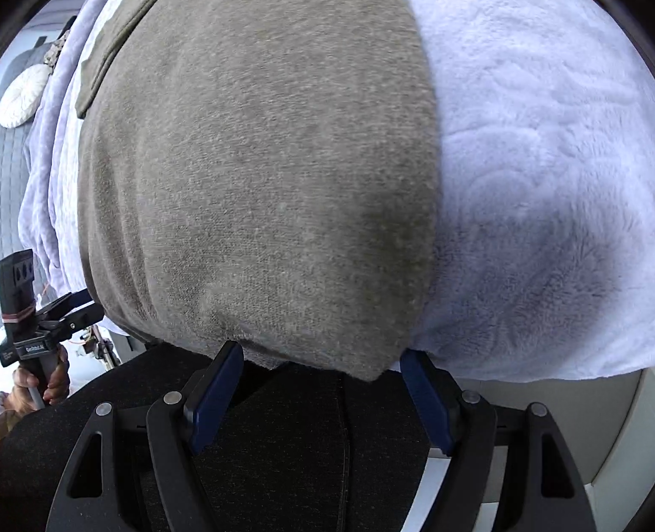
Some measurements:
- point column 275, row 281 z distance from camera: 3.8in
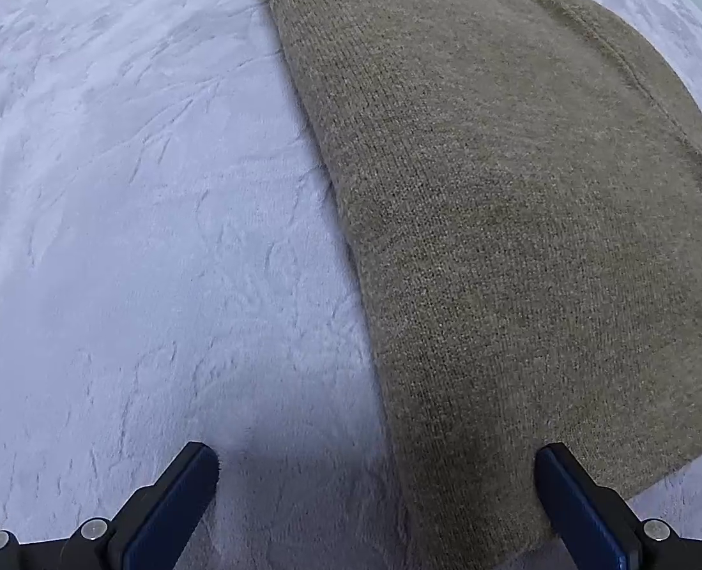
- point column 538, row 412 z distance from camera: 4.0in
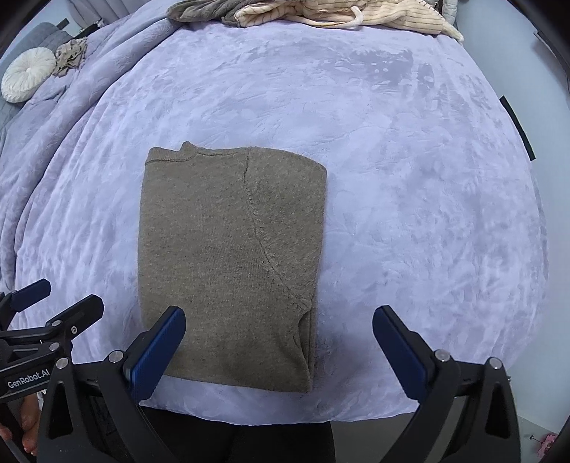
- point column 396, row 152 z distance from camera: 11.1in
